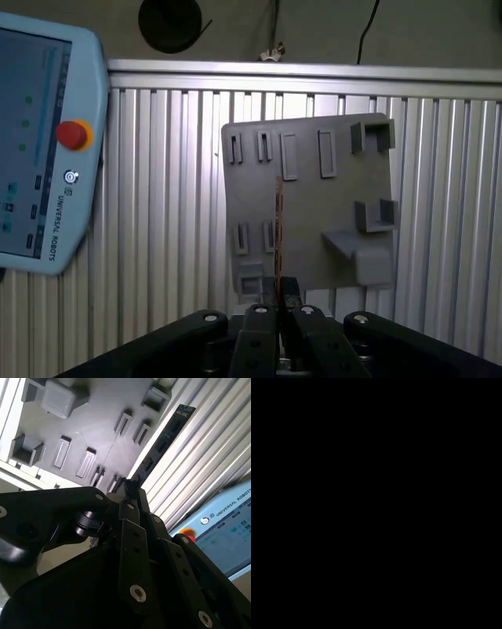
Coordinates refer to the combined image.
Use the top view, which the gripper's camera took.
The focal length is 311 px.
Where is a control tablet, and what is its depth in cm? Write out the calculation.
Pixel: (31, 158)
Edge pixels: (54, 23), (54, 274)
Span in pixels = 274 − 23 = 251 px
Real span ≈ 29.3 cm
Depth = focal length × real span ÷ span in pixels = 311 × 29.3 ÷ 251 = 36.3 cm
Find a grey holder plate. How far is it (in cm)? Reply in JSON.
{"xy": [313, 212], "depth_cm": 38.8}
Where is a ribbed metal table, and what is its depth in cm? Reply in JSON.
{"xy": [164, 196], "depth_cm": 39.7}
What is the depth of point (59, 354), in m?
0.409
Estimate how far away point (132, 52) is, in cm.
121.6
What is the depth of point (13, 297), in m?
0.406
